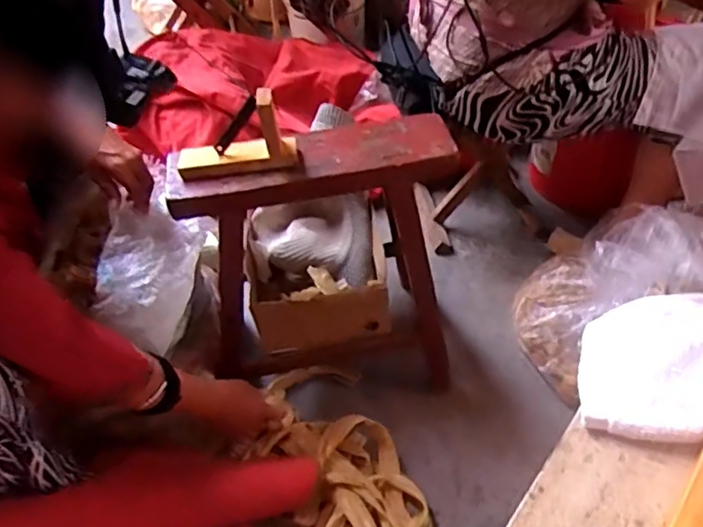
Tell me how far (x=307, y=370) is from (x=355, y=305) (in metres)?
0.177

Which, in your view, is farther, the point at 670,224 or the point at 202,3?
the point at 202,3

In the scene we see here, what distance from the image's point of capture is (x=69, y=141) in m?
0.854

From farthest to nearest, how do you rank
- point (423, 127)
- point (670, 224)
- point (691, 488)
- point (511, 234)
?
point (511, 234) → point (670, 224) → point (423, 127) → point (691, 488)

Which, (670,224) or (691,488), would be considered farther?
(670,224)

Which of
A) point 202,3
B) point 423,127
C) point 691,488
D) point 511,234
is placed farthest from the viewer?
point 202,3

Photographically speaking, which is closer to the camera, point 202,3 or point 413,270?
point 413,270

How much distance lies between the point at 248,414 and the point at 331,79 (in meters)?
0.895

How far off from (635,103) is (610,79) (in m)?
0.067

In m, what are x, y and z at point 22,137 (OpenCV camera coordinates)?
(-0.430, -0.166, 0.793)

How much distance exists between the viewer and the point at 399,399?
1020 mm

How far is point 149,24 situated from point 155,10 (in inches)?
2.23

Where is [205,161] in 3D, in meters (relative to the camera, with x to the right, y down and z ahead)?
(-0.193, -0.135, 0.796)

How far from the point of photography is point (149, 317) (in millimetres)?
779

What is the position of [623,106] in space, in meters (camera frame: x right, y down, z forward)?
(0.448, -0.260, 0.988)

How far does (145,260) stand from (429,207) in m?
0.685

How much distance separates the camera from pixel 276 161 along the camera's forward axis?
0.803 m

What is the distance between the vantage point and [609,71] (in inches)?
38.08

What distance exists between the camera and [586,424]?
472 mm

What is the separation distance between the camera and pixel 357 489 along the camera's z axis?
85.7 cm

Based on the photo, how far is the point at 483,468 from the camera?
95.6cm

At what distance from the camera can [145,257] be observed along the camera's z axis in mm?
843

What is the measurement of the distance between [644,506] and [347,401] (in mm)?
633
